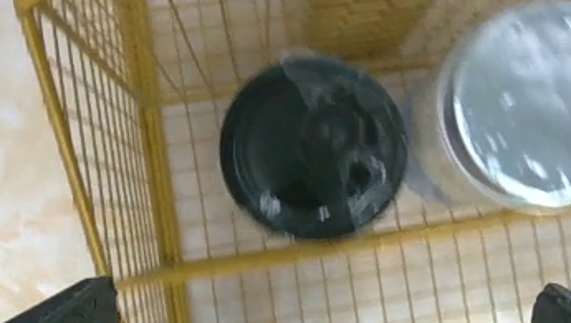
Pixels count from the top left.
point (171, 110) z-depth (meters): 0.378
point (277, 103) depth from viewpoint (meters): 0.230
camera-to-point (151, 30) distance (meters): 0.378
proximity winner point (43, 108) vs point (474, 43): point (474, 43)
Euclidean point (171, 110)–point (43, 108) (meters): 0.066
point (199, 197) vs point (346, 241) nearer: point (346, 241)
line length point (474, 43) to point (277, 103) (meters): 0.065
